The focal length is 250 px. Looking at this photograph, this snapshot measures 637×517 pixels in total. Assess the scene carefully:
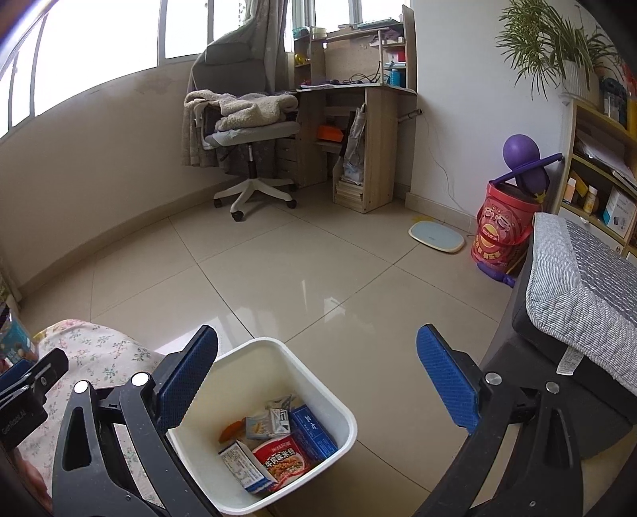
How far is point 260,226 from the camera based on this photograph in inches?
49.21

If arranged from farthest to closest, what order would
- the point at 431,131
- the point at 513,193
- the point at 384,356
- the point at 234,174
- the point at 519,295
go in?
1. the point at 234,174
2. the point at 431,131
3. the point at 513,193
4. the point at 384,356
5. the point at 519,295

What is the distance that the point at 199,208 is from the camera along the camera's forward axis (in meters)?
1.51

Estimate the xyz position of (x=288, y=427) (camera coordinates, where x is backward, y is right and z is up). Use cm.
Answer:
(-33.9, -5.0, -28.0)

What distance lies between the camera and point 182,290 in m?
0.85

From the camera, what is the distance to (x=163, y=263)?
100.8 centimetres

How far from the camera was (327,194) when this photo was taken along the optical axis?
1.59m

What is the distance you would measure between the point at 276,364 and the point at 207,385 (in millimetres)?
121

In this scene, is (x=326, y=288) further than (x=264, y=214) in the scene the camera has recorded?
No

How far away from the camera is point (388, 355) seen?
2.041 feet

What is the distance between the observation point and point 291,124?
119.1 cm

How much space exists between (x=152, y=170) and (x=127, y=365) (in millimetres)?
1431

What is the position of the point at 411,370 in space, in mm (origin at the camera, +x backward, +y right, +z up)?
(-574, 245, -294)

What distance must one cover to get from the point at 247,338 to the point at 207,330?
63.8 cm

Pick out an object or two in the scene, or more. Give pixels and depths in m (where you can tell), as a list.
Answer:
- office chair (247, 131): 1.037 m
- trash (279, 446): 0.341 m
- grey cushion (577, 294)

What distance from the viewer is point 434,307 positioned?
29.61 inches

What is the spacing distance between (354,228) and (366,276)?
1.206ft

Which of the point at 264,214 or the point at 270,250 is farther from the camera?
the point at 264,214
